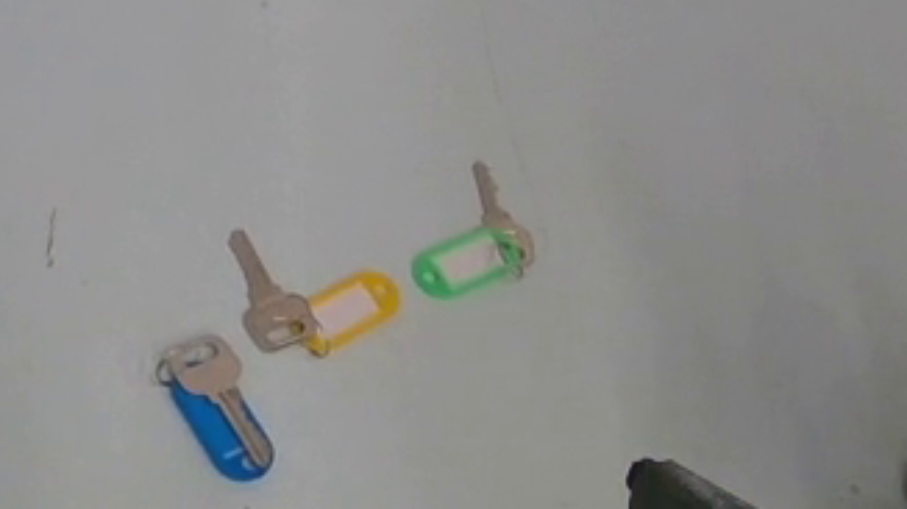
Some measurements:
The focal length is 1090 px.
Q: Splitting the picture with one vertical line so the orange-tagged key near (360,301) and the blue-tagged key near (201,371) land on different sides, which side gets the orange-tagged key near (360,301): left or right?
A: right
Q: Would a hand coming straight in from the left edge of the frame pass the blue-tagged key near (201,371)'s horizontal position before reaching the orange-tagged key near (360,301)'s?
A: yes
